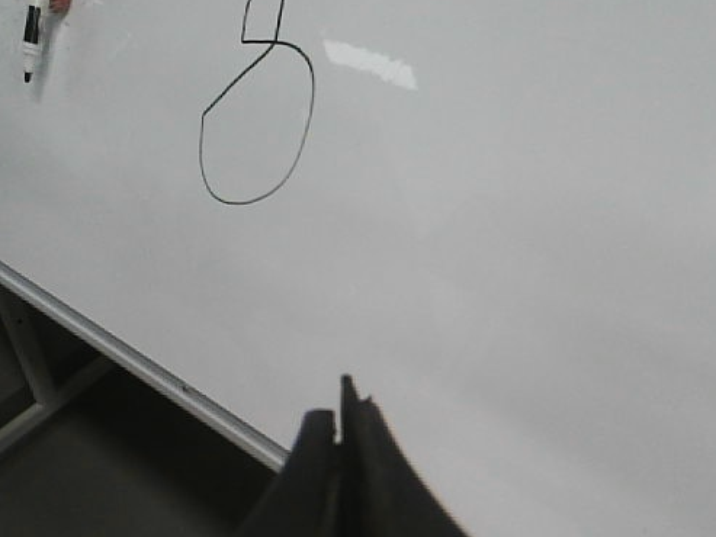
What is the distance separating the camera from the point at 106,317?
0.578m

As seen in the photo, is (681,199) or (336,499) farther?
(681,199)

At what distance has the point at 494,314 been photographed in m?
0.414

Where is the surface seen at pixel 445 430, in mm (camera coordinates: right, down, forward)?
(52, 98, 435)

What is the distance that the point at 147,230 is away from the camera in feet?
1.803

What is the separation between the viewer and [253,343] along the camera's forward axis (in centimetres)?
50.4

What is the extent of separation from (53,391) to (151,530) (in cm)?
31.6

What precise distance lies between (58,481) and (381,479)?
1.351 m

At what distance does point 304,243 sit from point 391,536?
0.406 m

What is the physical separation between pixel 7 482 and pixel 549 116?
123.0 cm

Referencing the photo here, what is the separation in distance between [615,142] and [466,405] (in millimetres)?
169

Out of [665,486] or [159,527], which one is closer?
[665,486]

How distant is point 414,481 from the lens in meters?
0.089

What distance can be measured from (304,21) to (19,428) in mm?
1088

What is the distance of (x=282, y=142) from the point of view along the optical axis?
1.581ft

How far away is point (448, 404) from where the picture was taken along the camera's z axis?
433 millimetres

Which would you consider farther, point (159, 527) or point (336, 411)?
point (159, 527)

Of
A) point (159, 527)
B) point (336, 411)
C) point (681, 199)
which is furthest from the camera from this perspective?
point (159, 527)

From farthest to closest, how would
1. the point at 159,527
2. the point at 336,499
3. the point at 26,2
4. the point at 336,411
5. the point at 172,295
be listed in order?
1. the point at 159,527
2. the point at 26,2
3. the point at 172,295
4. the point at 336,411
5. the point at 336,499

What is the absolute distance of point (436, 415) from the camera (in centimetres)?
43.8

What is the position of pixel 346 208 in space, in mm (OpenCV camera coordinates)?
(-8, -39, 461)

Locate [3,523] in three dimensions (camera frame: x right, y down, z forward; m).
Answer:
(-0.604, 0.434, 1.210)

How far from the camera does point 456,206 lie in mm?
422
